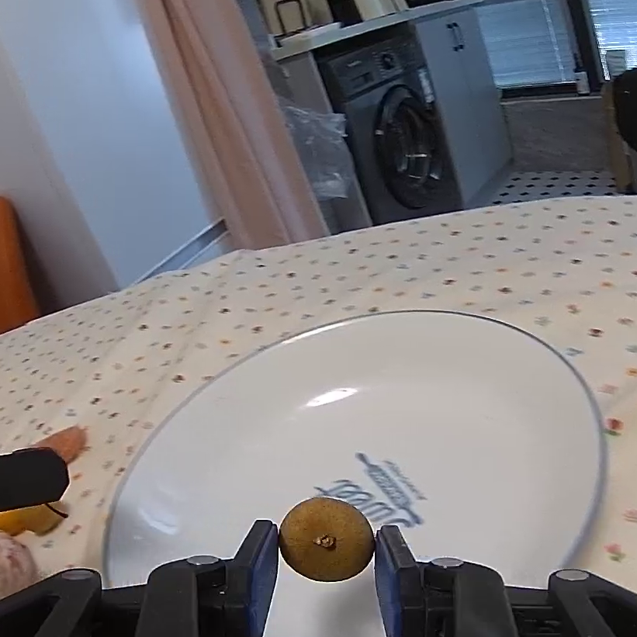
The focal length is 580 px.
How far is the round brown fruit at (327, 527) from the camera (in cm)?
14.3
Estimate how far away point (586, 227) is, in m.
0.39
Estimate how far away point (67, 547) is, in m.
0.29
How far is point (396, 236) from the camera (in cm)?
48.0
